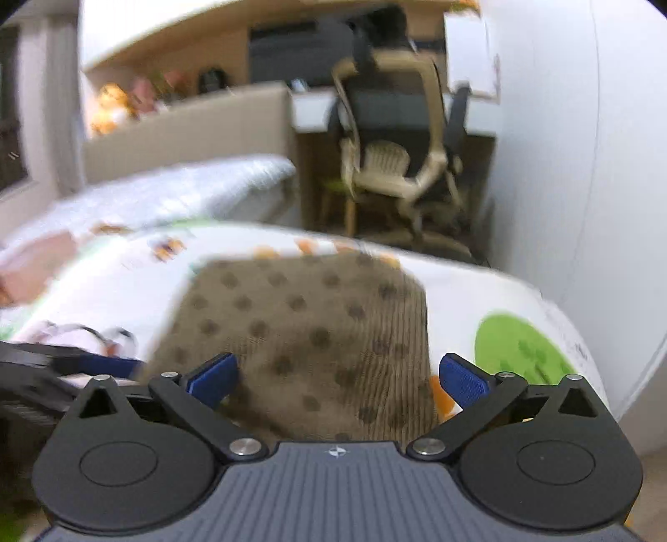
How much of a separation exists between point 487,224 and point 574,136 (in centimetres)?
84.9

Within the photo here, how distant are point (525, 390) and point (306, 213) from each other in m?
1.536

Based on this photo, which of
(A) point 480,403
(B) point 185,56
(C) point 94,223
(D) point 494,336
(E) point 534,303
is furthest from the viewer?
(B) point 185,56

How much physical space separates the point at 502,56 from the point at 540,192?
0.659 m

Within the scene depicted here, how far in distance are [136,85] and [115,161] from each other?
0.682m

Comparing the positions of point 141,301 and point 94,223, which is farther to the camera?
point 94,223

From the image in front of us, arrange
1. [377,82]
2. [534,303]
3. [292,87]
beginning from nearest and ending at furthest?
[534,303], [377,82], [292,87]

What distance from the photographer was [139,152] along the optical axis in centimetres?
132.4

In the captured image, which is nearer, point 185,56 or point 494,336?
point 494,336

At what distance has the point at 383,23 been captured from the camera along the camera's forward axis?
0.727m

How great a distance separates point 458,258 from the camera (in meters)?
1.373

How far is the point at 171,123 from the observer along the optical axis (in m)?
1.234

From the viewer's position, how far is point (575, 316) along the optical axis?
617 millimetres

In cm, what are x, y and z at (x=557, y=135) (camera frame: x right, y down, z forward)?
(61.6, -41.9, 64.0)

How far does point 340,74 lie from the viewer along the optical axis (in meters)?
0.968

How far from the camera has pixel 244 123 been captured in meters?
1.198

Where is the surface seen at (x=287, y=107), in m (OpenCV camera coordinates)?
(-0.218, -0.764, 1.183)

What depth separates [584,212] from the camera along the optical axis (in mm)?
565

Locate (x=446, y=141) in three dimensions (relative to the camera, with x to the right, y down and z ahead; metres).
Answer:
(0.332, -0.438, 0.848)

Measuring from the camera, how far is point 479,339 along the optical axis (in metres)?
0.245

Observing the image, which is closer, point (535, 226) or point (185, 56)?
point (535, 226)

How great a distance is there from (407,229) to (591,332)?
105.0cm

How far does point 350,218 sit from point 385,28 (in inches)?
38.88
